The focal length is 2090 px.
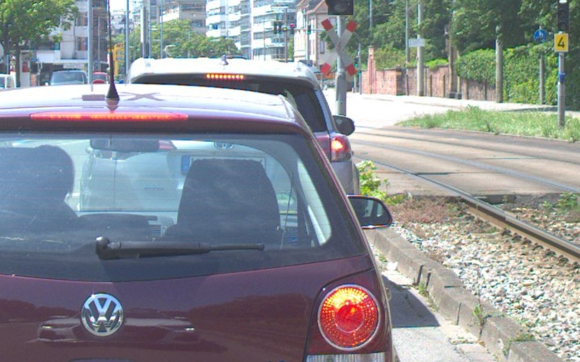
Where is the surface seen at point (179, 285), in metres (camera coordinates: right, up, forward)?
(-0.28, -0.26, 5.23)

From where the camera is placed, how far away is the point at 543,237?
1965cm

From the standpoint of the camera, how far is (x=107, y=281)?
5175 mm

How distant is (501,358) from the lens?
11.8m

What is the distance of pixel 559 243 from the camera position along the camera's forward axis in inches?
740

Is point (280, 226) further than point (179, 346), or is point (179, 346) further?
point (280, 226)

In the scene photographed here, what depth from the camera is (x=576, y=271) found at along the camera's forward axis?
16626 mm

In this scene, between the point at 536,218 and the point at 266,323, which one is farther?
the point at 536,218

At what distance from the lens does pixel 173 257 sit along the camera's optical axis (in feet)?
18.5

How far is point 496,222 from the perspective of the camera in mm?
22075

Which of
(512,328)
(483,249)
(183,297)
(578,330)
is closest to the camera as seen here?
(183,297)

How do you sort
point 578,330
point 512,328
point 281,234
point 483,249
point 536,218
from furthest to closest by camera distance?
point 536,218 > point 483,249 > point 578,330 > point 512,328 > point 281,234

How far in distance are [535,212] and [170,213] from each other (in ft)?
63.0

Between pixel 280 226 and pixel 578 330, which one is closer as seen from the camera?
pixel 280 226

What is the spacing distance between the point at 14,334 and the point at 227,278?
55 centimetres

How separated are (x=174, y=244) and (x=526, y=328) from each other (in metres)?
6.87

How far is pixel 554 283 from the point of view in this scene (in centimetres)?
1569

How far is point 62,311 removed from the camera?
17.1 feet

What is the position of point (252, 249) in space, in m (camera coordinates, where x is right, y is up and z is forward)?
(-0.10, -0.18, 5.58)

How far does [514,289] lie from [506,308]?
5.20 feet

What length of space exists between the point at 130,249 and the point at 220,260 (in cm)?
42

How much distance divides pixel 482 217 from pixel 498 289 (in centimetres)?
827

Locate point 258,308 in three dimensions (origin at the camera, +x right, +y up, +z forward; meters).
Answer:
(-0.08, -0.32, 5.22)
